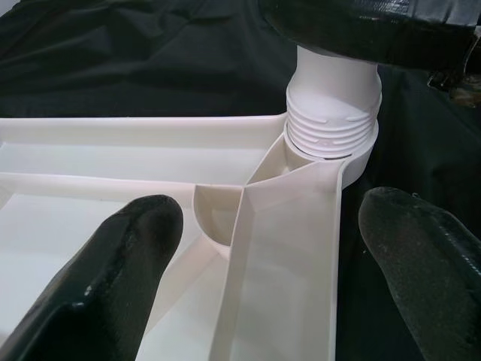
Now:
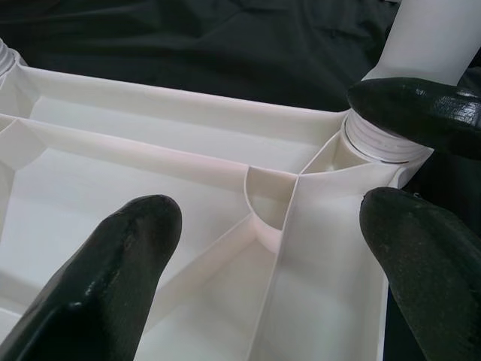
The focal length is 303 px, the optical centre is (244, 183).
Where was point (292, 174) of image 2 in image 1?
[238, 186]
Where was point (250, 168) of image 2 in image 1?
[197, 187]
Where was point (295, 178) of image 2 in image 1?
[241, 190]
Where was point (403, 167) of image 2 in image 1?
[347, 160]
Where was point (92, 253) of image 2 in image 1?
on the gripper
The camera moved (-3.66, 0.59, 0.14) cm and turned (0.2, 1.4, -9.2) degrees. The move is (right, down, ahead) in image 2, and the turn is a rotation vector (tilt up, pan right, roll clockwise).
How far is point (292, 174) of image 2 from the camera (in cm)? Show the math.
Same point in image 1: (238, 186)
Lens distortion: small
With the camera's turn undone = (238, 186) rotated by (-0.2, -1.4, 9.2) degrees = (230, 185)
Disparity in x = 230 - 292 = -62 px
Pixels from centre = 230 - 244 = -14 px
Depth = (focal length * move right - pixels from centre * move ahead) / disparity = (303 * (-3.66) - (-14) * 0.14) / (-62) = (-1108.98 - (-1.96)) / (-62) = -1107.02 / (-62) = 17.9 cm
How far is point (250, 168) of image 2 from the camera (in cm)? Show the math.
Same point in image 1: (197, 187)
Lens distortion: small
With the camera's turn undone = (197, 187) rotated by (-0.2, -1.4, 9.2) degrees = (189, 180)
Disparity in x = 189 - 250 = -61 px
Pixels from centre = 189 - 244 = -55 px
Depth = (focal length * move right - pixels from centre * move ahead) / disparity = (303 * (-3.66) - (-55) * 0.14) / (-61) = (-1108.98 - (-7.7)) / (-61) = -1101.28 / (-61) = 18.1 cm
